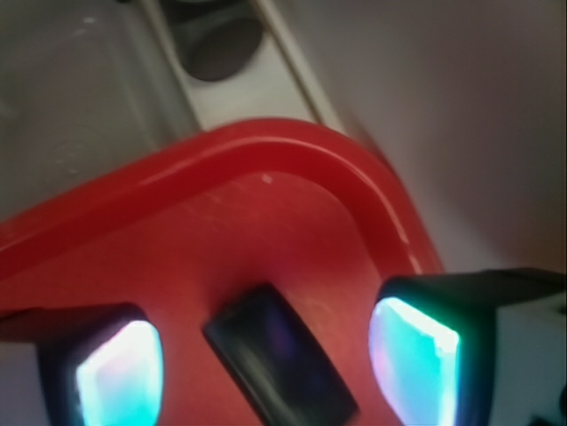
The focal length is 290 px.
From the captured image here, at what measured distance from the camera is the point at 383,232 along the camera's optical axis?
113 mm

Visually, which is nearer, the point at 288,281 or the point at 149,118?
the point at 288,281

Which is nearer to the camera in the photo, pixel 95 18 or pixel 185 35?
pixel 185 35

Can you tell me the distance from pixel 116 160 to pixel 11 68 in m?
0.100

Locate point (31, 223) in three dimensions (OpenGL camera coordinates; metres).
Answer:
(-0.083, -0.002, -0.096)

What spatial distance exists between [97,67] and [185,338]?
0.173 metres

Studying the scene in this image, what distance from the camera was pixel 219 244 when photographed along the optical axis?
114 mm

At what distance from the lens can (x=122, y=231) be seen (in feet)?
0.366

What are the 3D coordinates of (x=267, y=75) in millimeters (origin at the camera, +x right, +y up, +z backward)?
(-1, 63, -128)

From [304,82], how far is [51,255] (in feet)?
0.413

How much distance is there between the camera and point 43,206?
0.097 meters

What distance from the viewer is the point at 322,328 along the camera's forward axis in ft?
0.374

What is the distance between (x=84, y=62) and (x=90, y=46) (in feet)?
0.037

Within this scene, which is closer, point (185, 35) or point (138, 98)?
point (185, 35)

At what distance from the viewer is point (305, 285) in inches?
4.54

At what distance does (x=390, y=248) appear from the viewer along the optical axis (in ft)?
0.370

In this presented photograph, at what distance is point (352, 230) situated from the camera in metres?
0.119
